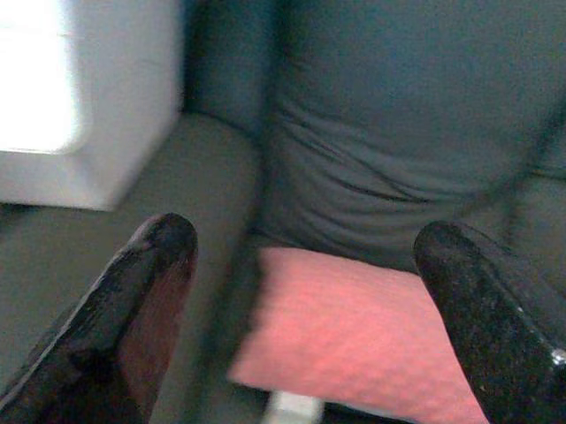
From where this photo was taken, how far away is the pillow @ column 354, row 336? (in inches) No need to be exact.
about 15 inches

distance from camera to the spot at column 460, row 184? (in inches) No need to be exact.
about 24 inches

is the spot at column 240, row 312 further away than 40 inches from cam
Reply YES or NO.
NO

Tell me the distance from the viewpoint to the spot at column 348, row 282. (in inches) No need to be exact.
about 17 inches

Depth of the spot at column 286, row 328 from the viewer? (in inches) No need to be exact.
about 15 inches

